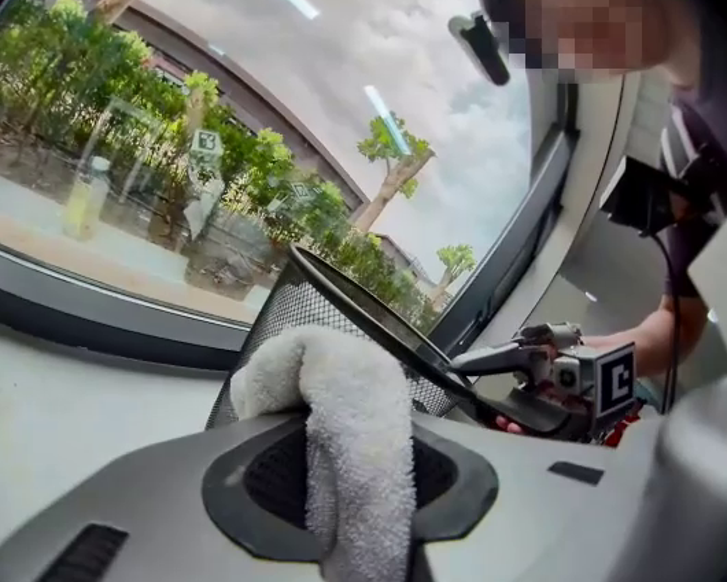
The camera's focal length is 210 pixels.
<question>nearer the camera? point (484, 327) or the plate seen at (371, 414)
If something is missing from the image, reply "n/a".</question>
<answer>n/a</answer>
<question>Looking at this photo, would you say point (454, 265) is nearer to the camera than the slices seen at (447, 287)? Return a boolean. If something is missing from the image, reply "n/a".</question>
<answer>n/a</answer>
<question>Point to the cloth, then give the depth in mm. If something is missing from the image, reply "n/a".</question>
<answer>(354, 426), 68mm</answer>
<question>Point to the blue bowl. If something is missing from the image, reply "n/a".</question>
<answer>n/a</answer>
